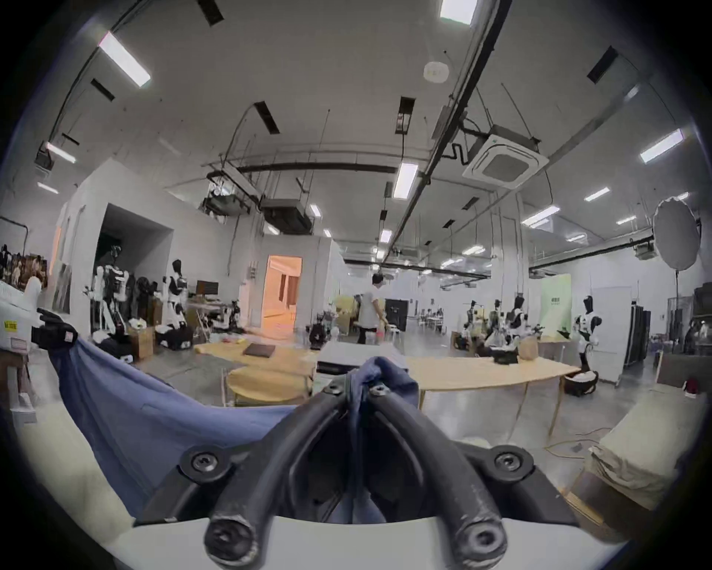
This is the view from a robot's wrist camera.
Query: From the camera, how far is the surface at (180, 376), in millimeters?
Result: 1845 millimeters
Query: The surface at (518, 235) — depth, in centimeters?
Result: 520.7 centimeters
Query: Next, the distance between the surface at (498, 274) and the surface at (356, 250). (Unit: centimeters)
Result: 550.5 centimeters
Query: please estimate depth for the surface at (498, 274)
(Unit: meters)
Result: 5.450 meters
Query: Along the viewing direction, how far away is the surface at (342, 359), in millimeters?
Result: 1259 millimeters
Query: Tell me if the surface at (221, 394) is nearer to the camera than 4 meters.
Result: yes
